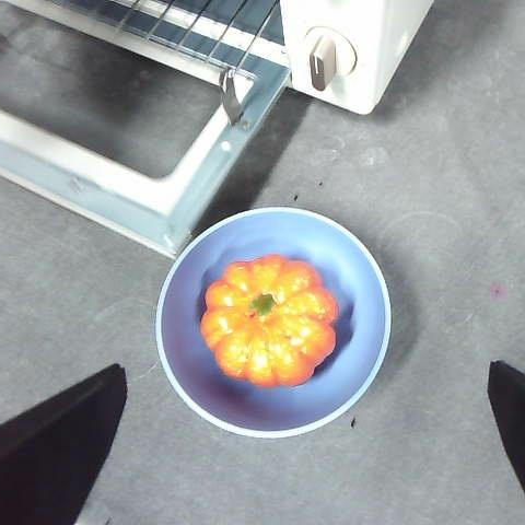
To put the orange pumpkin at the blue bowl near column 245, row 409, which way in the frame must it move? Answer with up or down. down
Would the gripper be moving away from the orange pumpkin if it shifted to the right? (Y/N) Y
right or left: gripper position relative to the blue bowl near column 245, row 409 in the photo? right
